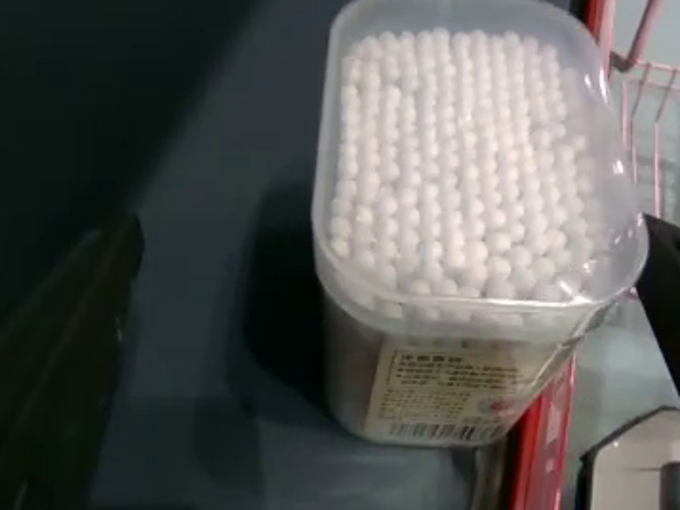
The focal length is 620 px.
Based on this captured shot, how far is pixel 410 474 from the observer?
0.556 ft

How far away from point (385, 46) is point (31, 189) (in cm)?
15.5

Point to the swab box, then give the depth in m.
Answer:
(475, 195), 0.113 m

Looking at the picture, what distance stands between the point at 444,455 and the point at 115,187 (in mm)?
147

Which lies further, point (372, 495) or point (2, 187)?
point (2, 187)

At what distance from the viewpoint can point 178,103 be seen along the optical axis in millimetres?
244

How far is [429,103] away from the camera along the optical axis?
0.124m

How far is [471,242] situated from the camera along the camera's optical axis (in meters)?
0.109

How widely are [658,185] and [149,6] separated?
52.02 inches

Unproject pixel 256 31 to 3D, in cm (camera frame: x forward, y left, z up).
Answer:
(26.2, 3.5, 9.4)

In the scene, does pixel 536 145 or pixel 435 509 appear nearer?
pixel 536 145

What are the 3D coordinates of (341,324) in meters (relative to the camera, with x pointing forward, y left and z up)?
(0.116, 0.000, -0.013)

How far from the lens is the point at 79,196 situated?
0.225m

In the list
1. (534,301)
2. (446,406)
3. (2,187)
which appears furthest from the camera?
(2,187)

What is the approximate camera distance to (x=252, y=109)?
24.1cm

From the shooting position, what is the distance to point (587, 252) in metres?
0.108

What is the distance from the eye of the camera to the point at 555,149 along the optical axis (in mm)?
120

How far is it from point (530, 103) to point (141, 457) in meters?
0.137
